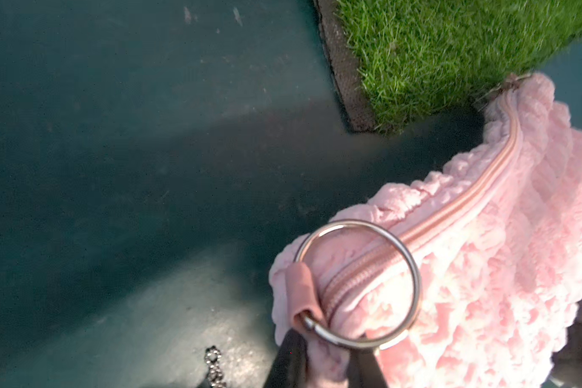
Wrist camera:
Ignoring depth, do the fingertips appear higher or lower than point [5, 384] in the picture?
higher
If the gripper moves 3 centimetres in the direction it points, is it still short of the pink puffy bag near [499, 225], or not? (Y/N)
Y
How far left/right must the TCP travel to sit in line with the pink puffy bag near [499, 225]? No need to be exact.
right: 4 inches
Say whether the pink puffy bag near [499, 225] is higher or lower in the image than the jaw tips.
higher
